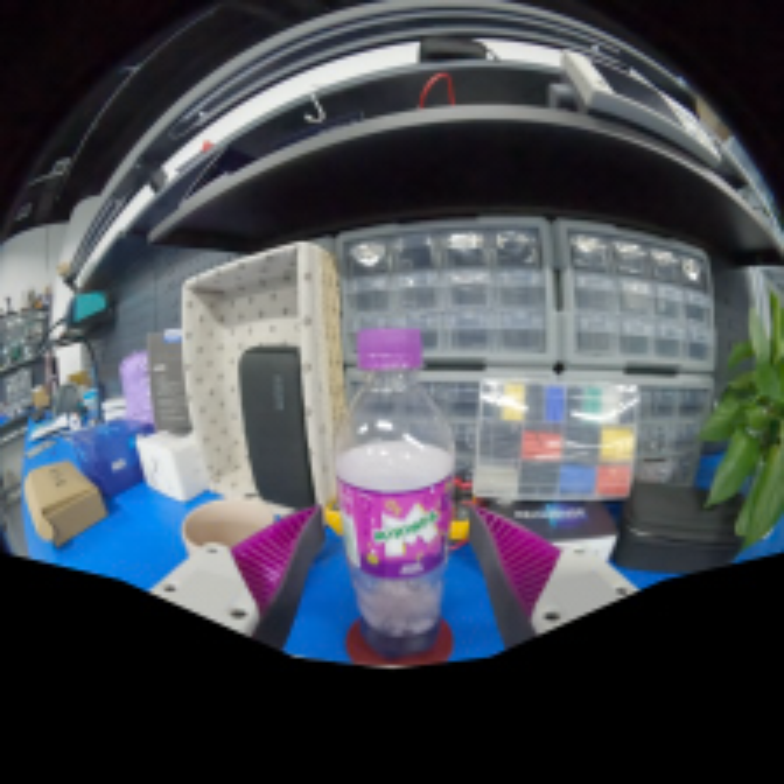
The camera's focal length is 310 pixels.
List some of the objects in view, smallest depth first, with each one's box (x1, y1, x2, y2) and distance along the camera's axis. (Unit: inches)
plastic bottle: [336, 329, 455, 658]; 4.8 in
beige bowl: [182, 500, 273, 553]; 10.2 in
clear plastic organizer box: [472, 378, 640, 500]; 11.6 in
clear plastic organizer box: [336, 217, 560, 368]; 13.3 in
black case: [238, 346, 315, 511]; 13.4 in
white box: [136, 430, 210, 500]; 14.8 in
polka dot fabric basket: [182, 242, 346, 504]; 15.7 in

